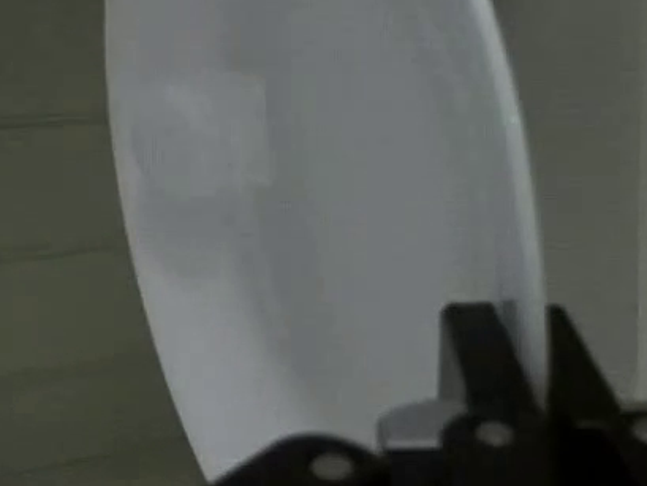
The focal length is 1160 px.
Which one's further back, point column 554, row 100 or the round white ceramic plate at column 307, row 87?
point column 554, row 100
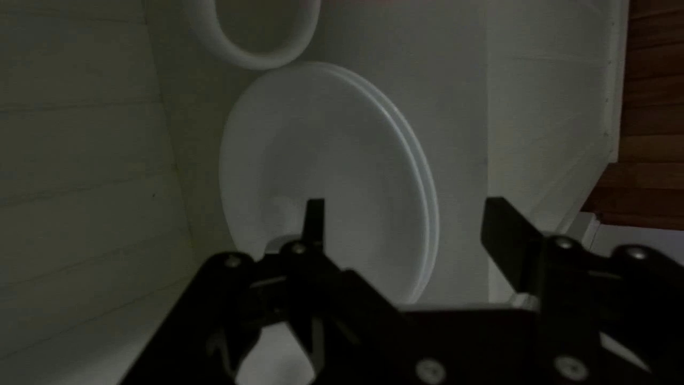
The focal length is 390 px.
Which one's further back, point column 558, row 318 or point column 411, row 84?
point column 411, row 84
